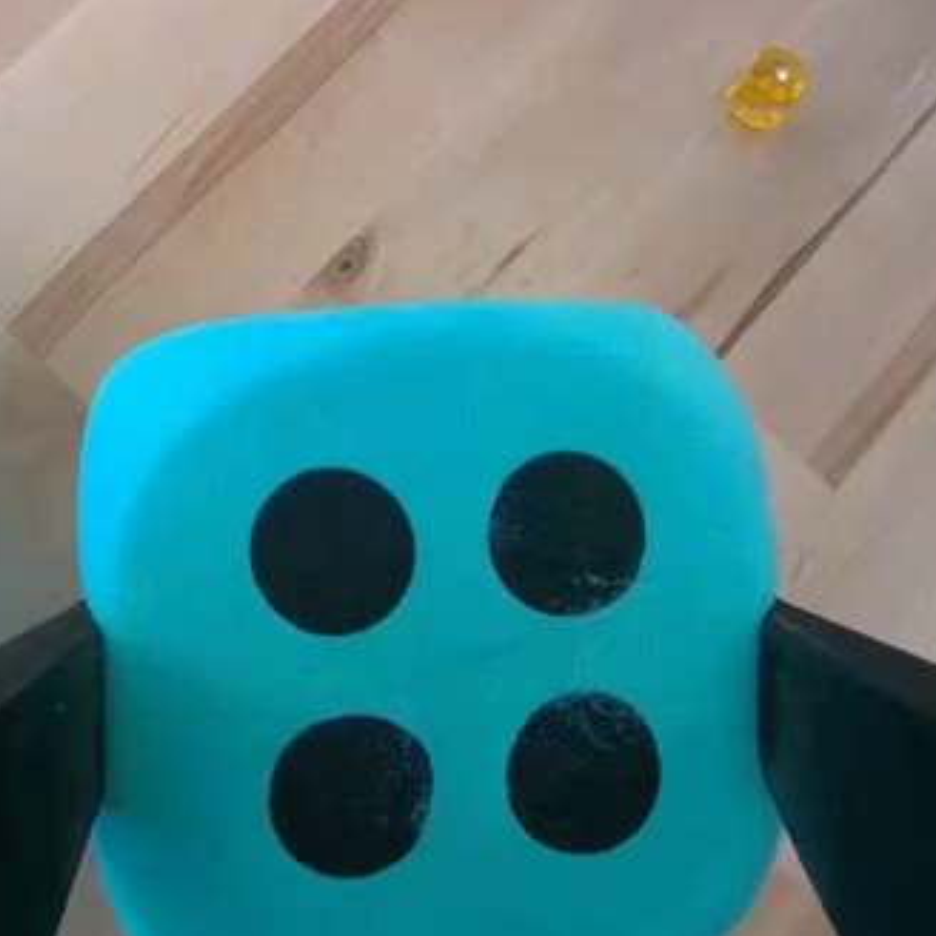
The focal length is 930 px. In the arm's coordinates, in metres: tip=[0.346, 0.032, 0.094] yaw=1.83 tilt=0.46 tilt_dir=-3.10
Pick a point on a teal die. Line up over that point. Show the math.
Teal die: pixel (429, 529)
Spot straight below the gripper: (436, 631)
Error right in the image ~ -0.003 m
Error up in the image ~ 0.011 m
Image right, in the arm's axes = (cos(yaw), sin(yaw)) = (cos(1.83), sin(1.83)) = (-0.256, 0.967)
Image up, in the arm's axes = (-sin(yaw), cos(yaw)) = (-0.967, -0.256)
Move = error right * image right + error up * image up = -0.003 * (-0.256, 0.967) + 0.011 * (-0.967, -0.256) = (-0.010, -0.006) m
Target = tip + move = (0.346, 0.032) + (-0.010, -0.006) = (0.336, 0.026) m
Distance to move = sqrt((-0.010)**2 + (-0.006)**2) = 0.012 m
Lined up to begin with (within 0.02 m)? 0.012 < 0.02, so yes
